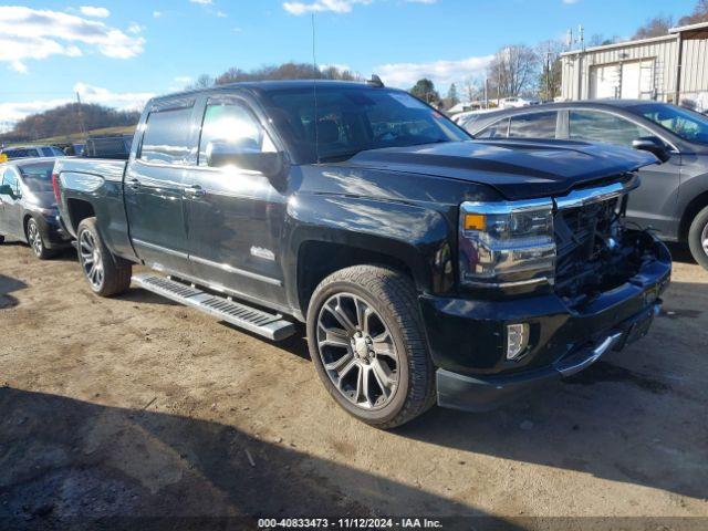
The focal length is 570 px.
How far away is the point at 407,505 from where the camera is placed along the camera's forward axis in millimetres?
2623

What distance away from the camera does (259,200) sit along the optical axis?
3.63 m

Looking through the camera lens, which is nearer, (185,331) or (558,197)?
(558,197)

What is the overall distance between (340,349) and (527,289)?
4.12 ft

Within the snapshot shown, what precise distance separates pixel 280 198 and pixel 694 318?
135 inches

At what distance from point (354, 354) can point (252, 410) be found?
31.0 inches

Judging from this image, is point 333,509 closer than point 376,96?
Yes

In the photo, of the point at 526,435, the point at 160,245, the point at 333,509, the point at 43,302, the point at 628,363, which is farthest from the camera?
the point at 43,302

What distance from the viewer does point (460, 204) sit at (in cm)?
262

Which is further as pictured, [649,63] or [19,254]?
[649,63]

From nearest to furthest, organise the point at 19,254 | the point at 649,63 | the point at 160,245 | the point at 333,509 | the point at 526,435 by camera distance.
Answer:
the point at 333,509 → the point at 526,435 → the point at 160,245 → the point at 19,254 → the point at 649,63

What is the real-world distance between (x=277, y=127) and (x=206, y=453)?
200 centimetres

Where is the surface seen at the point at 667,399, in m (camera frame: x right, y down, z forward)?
(1.85, 0.79, 3.36)

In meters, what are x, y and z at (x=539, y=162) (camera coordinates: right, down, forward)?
(0.96, -0.54, 2.95)

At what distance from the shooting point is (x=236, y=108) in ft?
13.0

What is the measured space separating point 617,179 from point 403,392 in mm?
1668

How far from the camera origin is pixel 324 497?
2.71 m

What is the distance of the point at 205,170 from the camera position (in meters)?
4.12

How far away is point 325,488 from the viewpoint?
277 centimetres

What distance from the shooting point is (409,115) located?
430 cm

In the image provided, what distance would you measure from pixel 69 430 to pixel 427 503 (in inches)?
87.1

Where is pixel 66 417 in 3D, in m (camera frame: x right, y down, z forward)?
(-1.81, 0.96, 3.59)

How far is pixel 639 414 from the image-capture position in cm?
323
